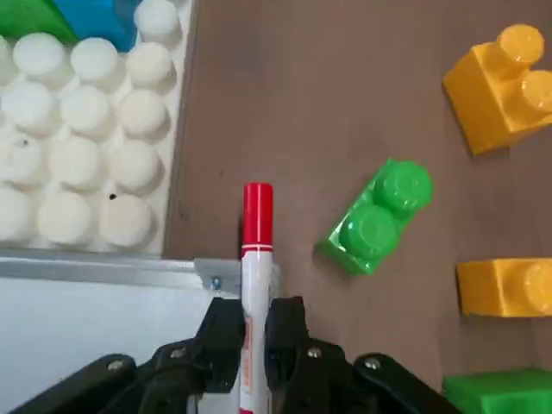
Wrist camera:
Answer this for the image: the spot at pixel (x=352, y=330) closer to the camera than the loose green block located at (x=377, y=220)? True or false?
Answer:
false
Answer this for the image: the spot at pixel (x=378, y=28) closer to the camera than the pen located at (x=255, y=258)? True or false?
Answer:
false
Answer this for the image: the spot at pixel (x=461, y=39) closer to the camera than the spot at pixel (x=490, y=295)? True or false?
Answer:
false
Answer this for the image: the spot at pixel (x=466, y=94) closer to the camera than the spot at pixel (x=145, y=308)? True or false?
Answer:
false
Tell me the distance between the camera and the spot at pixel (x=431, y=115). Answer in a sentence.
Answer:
In this image, the depth of the spot at pixel (x=431, y=115) is roughly 9.5 in.
